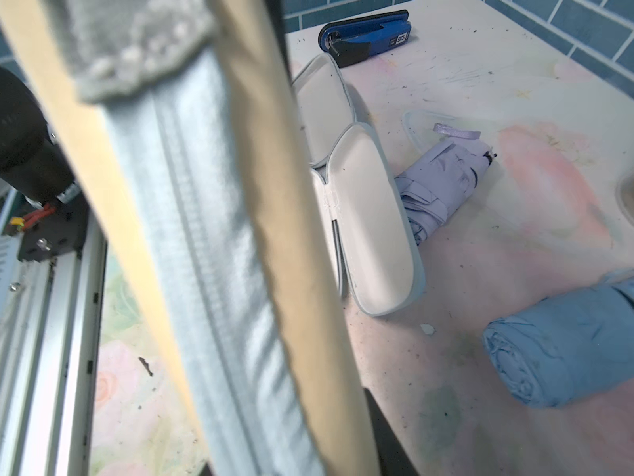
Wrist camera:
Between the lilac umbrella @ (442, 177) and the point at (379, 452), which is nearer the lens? The point at (379, 452).
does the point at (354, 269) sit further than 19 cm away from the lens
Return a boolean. True
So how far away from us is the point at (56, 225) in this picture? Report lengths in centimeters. Around 29.8 cm.
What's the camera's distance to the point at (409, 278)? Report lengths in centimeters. Around 20.7 cm.
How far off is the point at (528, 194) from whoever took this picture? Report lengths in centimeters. Around 32.2 cm.
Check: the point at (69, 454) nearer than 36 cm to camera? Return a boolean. True
